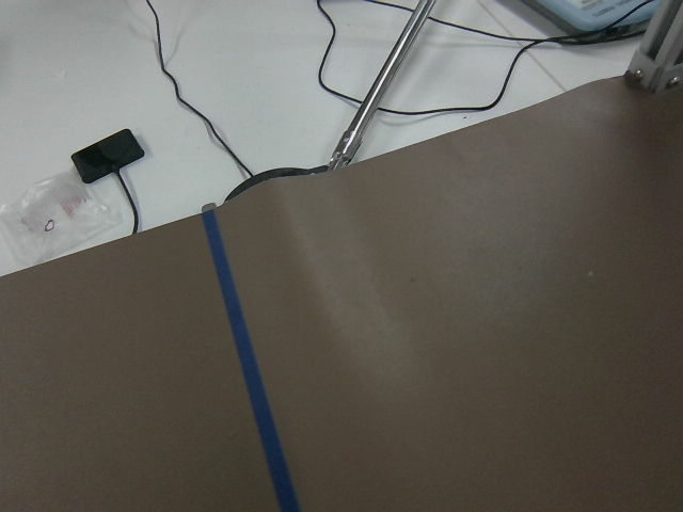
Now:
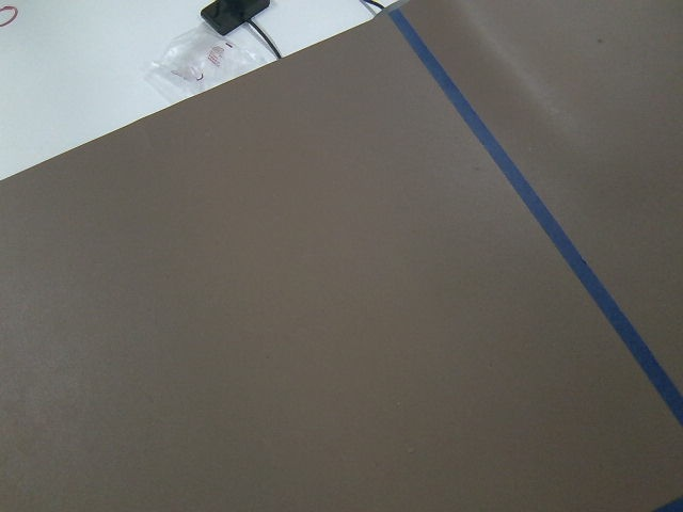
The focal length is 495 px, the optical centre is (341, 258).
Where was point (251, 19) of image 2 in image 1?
[119, 170]
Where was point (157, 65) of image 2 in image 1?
[5, 211]
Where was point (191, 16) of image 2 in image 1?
[62, 159]
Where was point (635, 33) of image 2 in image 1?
[453, 274]
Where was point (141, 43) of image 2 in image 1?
[3, 182]
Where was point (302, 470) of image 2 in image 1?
out of view
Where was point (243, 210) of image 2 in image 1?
out of view
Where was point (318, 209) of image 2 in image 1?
[40, 465]
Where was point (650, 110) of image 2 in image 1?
[447, 381]
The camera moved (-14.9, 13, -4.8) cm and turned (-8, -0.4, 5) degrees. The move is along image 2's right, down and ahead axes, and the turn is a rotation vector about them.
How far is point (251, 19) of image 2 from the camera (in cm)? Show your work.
Same point in image 1: (119, 170)
Lens distortion: small
Without the rotation = (119, 170) rotated by (8, 0.4, -5) degrees = (106, 117)
Shift in x = 106 − 251 = -145 px
Pixels from centre = 106 − 341 = -235 px
Depth = (focal length × move right − pixels from centre × move ahead) ÷ shift = (495 × (-14.9) − (-235) × (-4.8)) ÷ (-145) = (-7375.5 − 1128) ÷ (-145) = -8503.5 ÷ (-145) = 58.6 cm
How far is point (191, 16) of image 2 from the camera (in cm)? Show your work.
Same point in image 1: (62, 159)
Lens distortion: small
Without the rotation = (62, 159) rotated by (8, 0.4, -5) degrees = (46, 111)
Shift in x = 46 − 191 = -145 px
Pixels from centre = 46 − 341 = -295 px
Depth = (focal length × move right − pixels from centre × move ahead) ÷ shift = (495 × (-14.9) − (-295) × (-4.8)) ÷ (-145) = (-7375.5 − 1416) ÷ (-145) = -8791.5 ÷ (-145) = 60.6 cm
